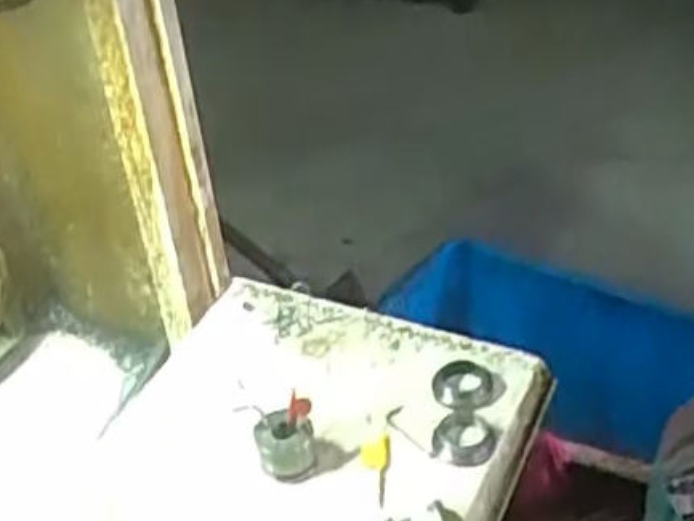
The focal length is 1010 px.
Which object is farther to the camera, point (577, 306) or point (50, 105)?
point (577, 306)

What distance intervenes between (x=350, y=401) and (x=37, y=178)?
53.2cm

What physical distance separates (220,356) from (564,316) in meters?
0.88

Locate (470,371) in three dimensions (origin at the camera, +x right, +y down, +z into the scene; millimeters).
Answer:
(109, 98, 895)

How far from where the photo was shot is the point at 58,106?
1.09 m

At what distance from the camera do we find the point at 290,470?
2.727 ft

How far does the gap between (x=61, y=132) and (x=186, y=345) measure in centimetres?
31.8

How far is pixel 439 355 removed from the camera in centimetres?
91.1

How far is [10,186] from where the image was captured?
121.6cm

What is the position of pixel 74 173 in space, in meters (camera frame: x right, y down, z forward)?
(-0.316, -0.100, 1.168)

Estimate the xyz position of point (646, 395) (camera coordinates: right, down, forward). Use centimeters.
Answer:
(52.6, 23.6, 178.0)

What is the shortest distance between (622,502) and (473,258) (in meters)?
0.77

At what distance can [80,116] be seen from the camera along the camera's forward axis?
3.560 feet

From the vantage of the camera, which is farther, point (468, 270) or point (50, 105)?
point (468, 270)

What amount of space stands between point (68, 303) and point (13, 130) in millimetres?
267

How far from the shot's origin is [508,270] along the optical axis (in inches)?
67.17

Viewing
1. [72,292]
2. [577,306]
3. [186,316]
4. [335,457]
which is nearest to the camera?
[335,457]

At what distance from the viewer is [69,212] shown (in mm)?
1226

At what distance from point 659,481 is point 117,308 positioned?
2.282 ft

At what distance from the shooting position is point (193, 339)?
0.97 meters

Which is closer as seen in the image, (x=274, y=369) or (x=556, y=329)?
(x=274, y=369)

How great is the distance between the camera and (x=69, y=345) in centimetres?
128.6

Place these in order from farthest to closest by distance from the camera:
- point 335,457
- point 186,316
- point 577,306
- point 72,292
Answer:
point 577,306 → point 72,292 → point 186,316 → point 335,457
